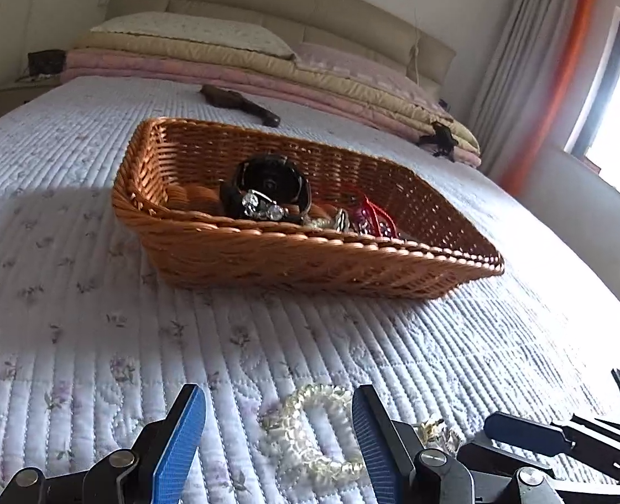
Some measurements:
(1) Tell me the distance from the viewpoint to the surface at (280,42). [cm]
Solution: 108.1cm
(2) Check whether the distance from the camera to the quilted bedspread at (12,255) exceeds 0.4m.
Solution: no
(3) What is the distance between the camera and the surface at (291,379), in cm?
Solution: 16.8cm
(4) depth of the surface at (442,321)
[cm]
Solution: 26.6cm
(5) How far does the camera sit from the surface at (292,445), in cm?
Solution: 13.5cm
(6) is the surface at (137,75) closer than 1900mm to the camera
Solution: yes
